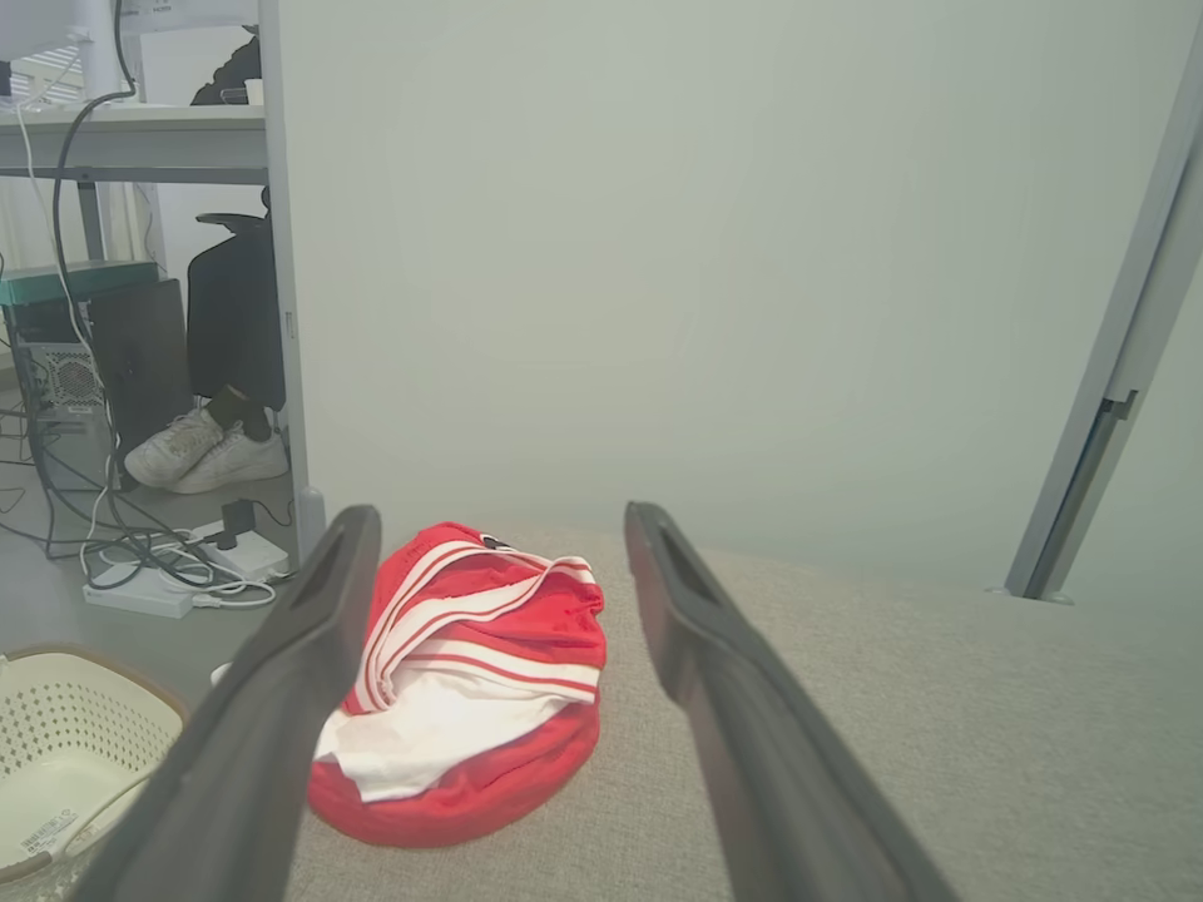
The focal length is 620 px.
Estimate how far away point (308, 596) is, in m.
0.08
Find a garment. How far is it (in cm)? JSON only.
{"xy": [465, 724], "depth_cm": 30.2}
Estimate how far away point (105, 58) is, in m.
0.88
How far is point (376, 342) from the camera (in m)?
0.85
